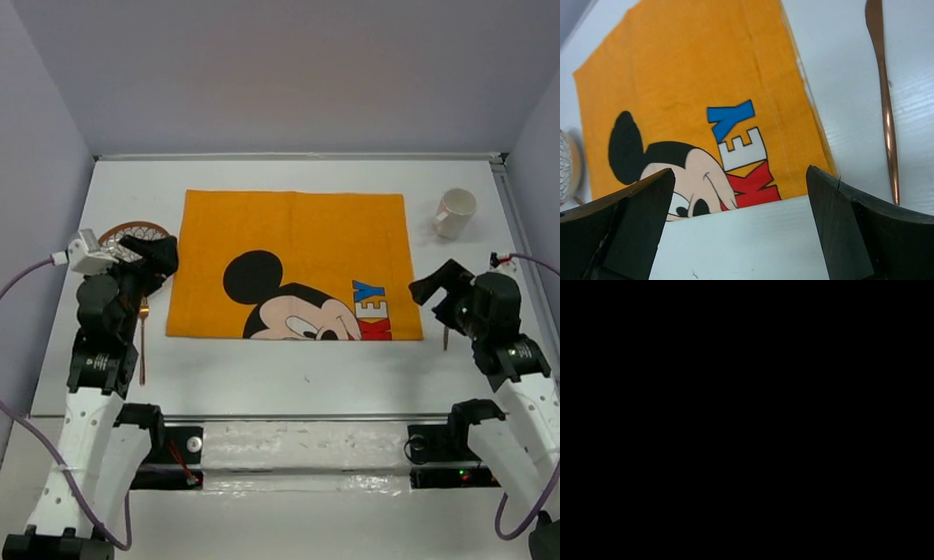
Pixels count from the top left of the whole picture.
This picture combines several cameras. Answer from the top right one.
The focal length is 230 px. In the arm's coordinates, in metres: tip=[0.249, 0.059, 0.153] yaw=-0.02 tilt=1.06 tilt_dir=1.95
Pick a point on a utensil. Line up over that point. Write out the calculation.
Utensil: pixel (884, 111)
Spot straight below the gripper: (812, 163)
Gap right in the image ≈ 0.073 m
Gap up in the image ≈ 0.050 m
Image right, in the arm's axes = (cos(yaw), sin(yaw)) = (cos(-0.02), sin(-0.02)) = (1.000, -0.020)
Image up, in the arm's axes = (-sin(yaw), cos(yaw)) = (0.020, 1.000)
Move = gap right × image right + gap up × image up = 0.073 × (1.000, -0.020) + 0.050 × (0.020, 1.000) = (0.074, 0.049) m
New position = tip + move = (0.249, 0.059) + (0.074, 0.049) = (0.323, 0.108) m
Distance to move = √(0.074² + 0.049²) = 0.089 m
Lined up before moving (within 0.02 m)? 0.089 ≥ 0.02, so no
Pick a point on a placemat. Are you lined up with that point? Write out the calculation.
Placemat: pixel (706, 87)
Spot straight below the gripper: (812, 163)
Gap right in the image ≈ -0.151 m
Gap up in the image ≈ 0.112 m
Image right, in the arm's axes = (cos(yaw), sin(yaw)) = (cos(-0.02), sin(-0.02)) = (1.000, -0.020)
Image up, in the arm's axes = (-sin(yaw), cos(yaw)) = (0.020, 1.000)
Move = gap right × image right + gap up × image up = -0.151 × (1.000, -0.020) + 0.112 × (0.020, 1.000) = (-0.149, 0.115) m
New position = tip + move = (0.249, 0.059) + (-0.149, 0.115) = (0.100, 0.174) m
Distance to move = √((-0.149)² + 0.115²) = 0.188 m
Lined up (within 0.02 m)? 0.188 ≥ 0.02, so no
